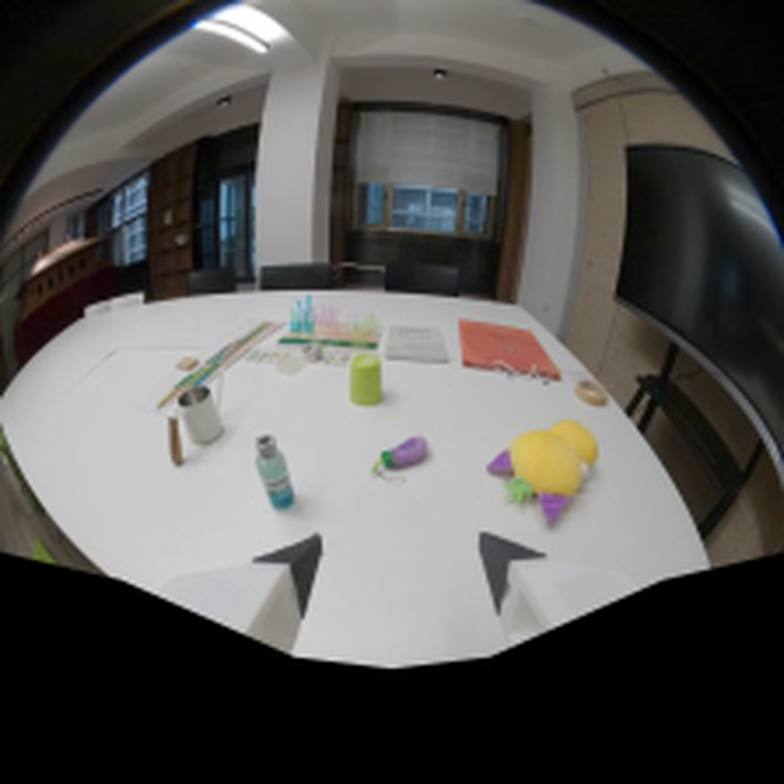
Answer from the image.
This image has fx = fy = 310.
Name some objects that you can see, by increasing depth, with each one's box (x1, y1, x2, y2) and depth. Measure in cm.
small blue bottle: [256, 434, 294, 508], 35.4 cm
yellow plush toy: [486, 420, 598, 525], 39.5 cm
metal mug: [178, 385, 224, 444], 46.4 cm
purple eggplant toy: [371, 438, 427, 472], 48.3 cm
green cup: [350, 354, 382, 406], 60.1 cm
tape roll: [574, 382, 609, 406], 68.4 cm
gray notebook: [385, 326, 448, 364], 91.5 cm
red folder: [458, 318, 560, 382], 92.2 cm
black chair: [259, 262, 329, 290], 175.0 cm
black chair: [385, 262, 458, 298], 187.0 cm
black chair: [186, 270, 234, 294], 193.2 cm

